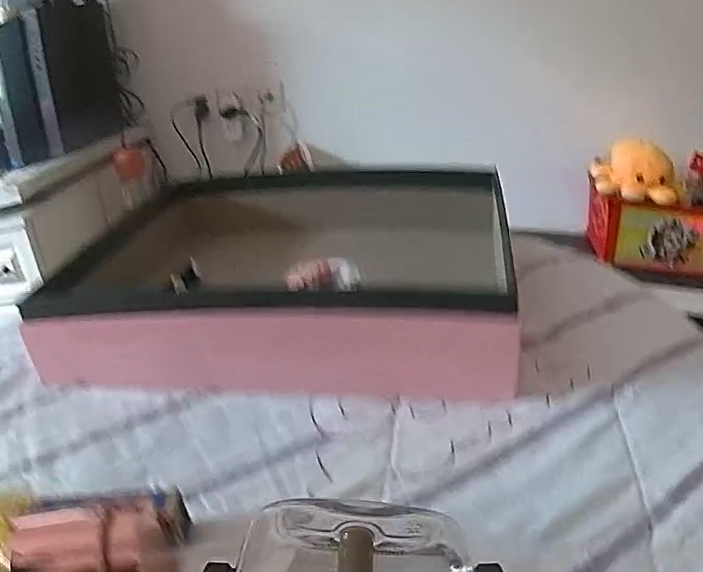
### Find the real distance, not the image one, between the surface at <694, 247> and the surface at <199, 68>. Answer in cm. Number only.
122.2

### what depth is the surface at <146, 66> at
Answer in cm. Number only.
137.6

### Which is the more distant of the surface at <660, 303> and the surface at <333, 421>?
surface at <660, 303>

